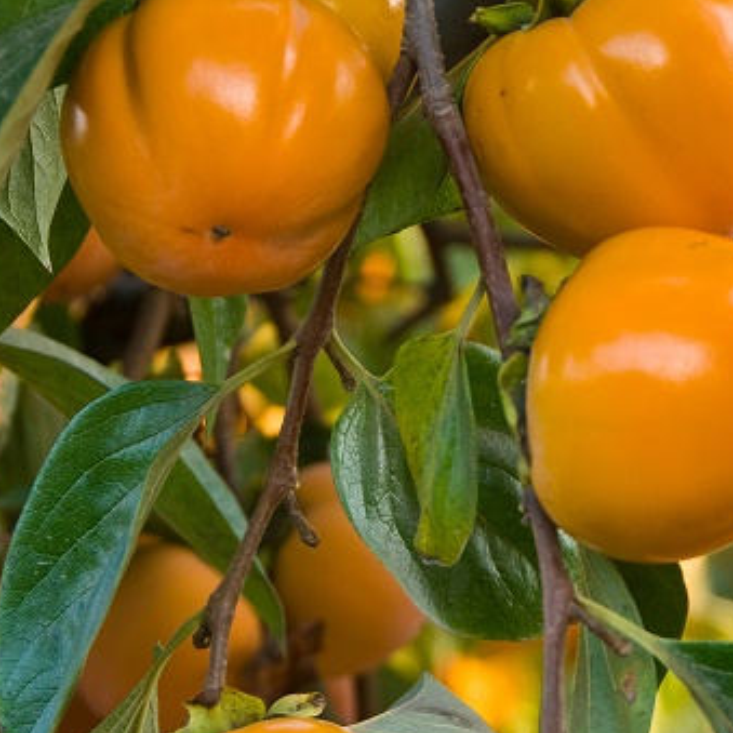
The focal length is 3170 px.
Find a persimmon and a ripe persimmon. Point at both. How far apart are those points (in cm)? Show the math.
Persimmon: at (677, 392), depth ~ 62.5 cm
Ripe persimmon: at (223, 132), depth ~ 67.6 cm
Difference across the image ~ 10.8 cm
Depth difference = 67.6 - 62.5 = 5.1 cm
Straight-line distance = sqrt(difference across the image**2 + depth difference**2) = sqrt(10.8**2 + 5.1**2) = 11.9 cm
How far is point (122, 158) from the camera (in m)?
0.69
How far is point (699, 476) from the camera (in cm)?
62.7
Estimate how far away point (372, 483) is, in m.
0.74
